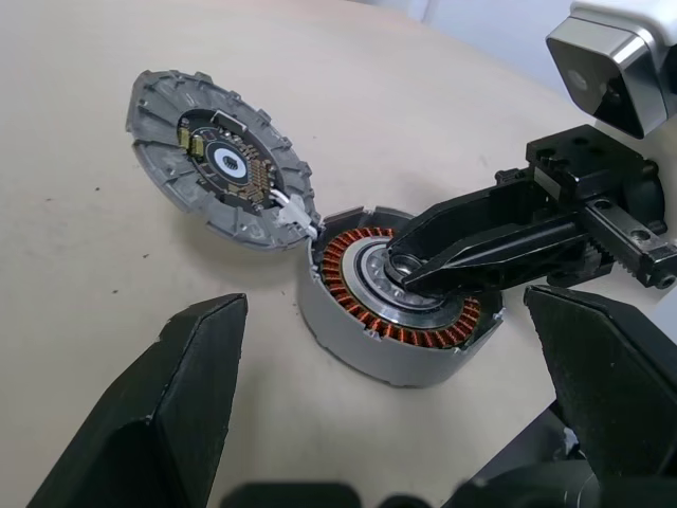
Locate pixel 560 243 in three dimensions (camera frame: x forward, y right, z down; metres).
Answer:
(0.158, 0.083, -0.004)

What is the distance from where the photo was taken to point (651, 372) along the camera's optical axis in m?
0.06

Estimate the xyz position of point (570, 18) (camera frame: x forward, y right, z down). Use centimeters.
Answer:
(14.0, 7.8, -8.0)

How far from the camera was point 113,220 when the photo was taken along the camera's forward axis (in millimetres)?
191

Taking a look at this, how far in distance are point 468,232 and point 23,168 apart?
0.686 ft

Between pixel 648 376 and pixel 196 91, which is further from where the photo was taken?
pixel 196 91

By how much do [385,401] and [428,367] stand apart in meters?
0.02

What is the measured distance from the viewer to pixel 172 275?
0.18 m

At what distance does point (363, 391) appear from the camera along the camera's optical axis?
167mm

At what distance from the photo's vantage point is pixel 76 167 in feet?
0.68

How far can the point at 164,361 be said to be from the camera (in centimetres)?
6.9

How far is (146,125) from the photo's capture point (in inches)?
5.46

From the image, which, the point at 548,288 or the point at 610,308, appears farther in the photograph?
the point at 548,288

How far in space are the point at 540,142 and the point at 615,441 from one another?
5.10 inches

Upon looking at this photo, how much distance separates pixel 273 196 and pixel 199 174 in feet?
0.11

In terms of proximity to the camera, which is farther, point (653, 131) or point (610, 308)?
point (653, 131)

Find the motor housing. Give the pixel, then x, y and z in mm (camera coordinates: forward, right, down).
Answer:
(395,308), at (162, 21, 20)

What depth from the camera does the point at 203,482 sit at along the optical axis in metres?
0.07
